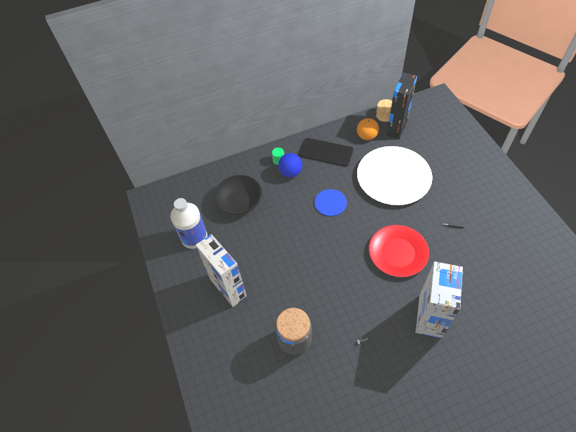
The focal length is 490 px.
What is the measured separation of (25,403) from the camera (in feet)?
6.265

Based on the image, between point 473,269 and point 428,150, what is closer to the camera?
point 473,269

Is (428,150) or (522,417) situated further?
(428,150)

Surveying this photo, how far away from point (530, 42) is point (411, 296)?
1.536m

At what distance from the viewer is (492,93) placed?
2052mm

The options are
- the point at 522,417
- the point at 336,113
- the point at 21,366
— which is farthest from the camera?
the point at 21,366

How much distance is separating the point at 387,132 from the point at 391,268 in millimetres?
437

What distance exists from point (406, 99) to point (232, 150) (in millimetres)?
704

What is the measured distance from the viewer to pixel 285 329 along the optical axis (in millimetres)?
1022

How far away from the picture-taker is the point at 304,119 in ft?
5.843

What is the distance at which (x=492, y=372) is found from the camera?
1.048m

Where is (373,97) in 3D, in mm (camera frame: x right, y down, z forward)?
(320, -444, 1834)

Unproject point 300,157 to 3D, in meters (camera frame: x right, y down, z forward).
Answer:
(0.036, -0.168, 1.399)

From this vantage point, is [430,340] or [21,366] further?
[21,366]

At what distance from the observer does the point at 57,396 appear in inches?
75.52

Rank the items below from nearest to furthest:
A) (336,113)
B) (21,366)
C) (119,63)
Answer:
(119,63) < (336,113) < (21,366)

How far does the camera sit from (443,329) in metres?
1.049

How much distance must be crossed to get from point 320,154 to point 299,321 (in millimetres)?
540

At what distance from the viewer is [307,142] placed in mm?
1416

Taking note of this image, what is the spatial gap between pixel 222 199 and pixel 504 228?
2.398 feet

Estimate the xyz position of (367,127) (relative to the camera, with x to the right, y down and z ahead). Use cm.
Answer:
(22.3, -24.8, 137.5)

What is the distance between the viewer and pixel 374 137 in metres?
1.393

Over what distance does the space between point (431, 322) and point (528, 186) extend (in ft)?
1.726
